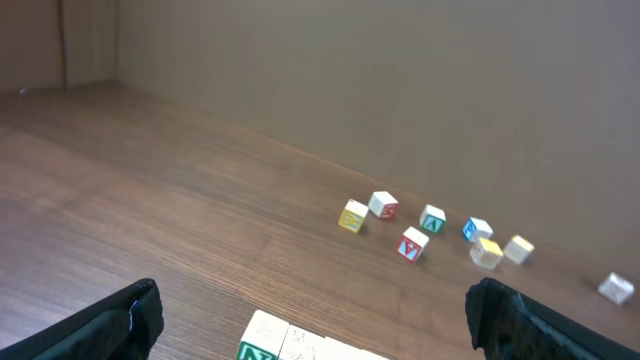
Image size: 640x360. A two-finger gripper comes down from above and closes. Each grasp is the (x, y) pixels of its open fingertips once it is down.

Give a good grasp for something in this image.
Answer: [[335, 212], [368, 227]]

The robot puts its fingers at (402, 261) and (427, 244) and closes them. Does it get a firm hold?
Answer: Yes

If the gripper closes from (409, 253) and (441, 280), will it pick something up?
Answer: No

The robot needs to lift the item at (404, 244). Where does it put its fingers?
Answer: [[393, 238], [426, 259]]

